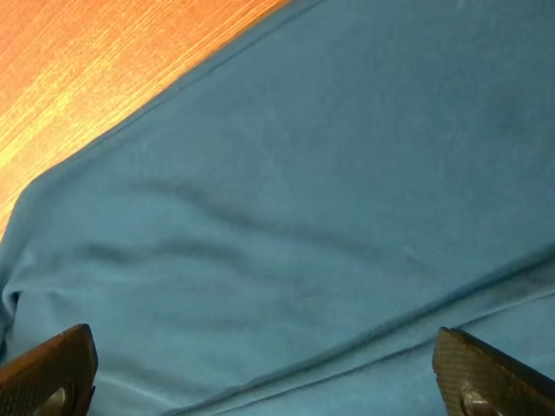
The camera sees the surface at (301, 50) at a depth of 0.23 m.
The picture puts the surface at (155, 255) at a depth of 0.31 m.
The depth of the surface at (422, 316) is 0.23 m.
